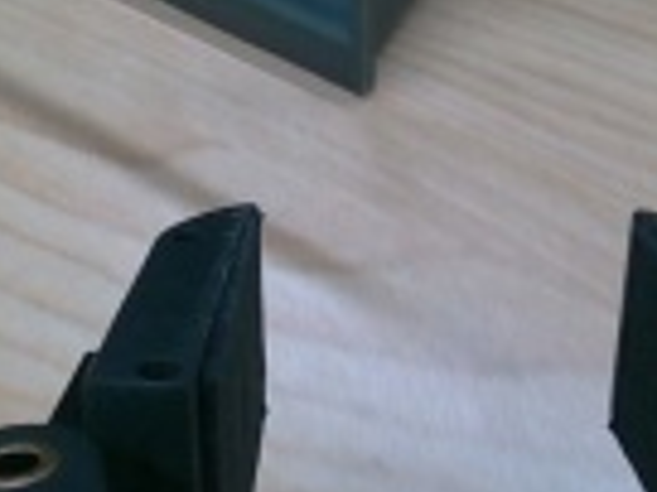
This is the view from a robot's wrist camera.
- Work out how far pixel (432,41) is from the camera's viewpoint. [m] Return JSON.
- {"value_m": 0.22}
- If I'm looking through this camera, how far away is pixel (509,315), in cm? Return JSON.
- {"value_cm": 18}
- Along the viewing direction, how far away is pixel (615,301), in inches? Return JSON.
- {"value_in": 7}
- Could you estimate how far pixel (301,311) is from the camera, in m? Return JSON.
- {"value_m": 0.19}
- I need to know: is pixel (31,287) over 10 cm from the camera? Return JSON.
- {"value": true}
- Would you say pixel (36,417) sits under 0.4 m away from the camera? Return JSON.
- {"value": true}
